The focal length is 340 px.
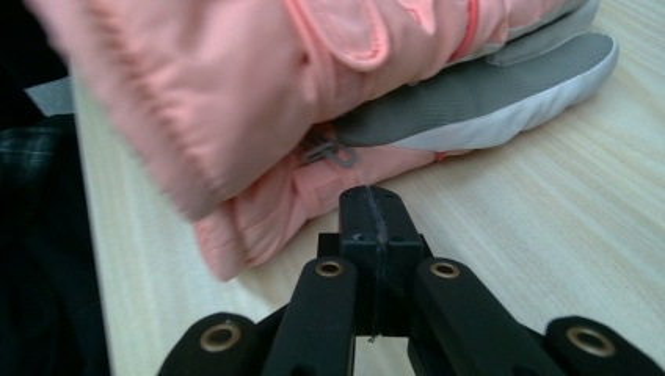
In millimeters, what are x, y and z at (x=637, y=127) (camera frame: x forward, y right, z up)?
(142, 129, 25)

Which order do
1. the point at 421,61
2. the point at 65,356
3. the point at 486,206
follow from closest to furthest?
the point at 421,61, the point at 486,206, the point at 65,356

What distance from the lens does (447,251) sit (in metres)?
0.133

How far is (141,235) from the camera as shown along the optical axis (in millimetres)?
165

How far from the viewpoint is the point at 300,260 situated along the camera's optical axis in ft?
0.460

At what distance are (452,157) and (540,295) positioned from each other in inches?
2.54

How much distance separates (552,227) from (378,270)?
0.305 ft

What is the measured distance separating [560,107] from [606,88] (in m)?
0.031

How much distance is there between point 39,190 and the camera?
27.5cm

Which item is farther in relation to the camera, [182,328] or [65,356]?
[65,356]

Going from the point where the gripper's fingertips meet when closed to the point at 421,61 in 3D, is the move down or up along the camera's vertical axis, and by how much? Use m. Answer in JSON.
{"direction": "up", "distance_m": 0.049}

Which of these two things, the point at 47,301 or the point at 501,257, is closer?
the point at 501,257

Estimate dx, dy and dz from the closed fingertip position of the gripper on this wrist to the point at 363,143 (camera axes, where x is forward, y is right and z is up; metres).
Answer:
(0.020, 0.003, 0.024)

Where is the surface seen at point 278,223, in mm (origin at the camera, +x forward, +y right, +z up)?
(114, -18, -12)

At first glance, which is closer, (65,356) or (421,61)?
(421,61)

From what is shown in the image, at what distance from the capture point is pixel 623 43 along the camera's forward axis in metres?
0.164

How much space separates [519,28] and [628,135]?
6.5 cm

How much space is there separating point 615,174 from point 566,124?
28 mm

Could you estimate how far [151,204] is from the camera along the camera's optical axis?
0.173 m

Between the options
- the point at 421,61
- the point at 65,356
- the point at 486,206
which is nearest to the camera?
the point at 421,61

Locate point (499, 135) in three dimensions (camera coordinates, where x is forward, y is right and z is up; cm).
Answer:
(14.1, 6.9, 2.2)

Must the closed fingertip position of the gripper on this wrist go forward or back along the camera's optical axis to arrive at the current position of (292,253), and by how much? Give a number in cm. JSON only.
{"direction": "forward", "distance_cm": 3.0}

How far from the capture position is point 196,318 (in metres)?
0.140

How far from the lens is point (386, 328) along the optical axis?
78mm

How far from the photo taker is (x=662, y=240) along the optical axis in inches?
4.77

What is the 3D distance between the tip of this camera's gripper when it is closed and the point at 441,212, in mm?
47

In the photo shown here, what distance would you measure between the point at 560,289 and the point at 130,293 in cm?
17.5
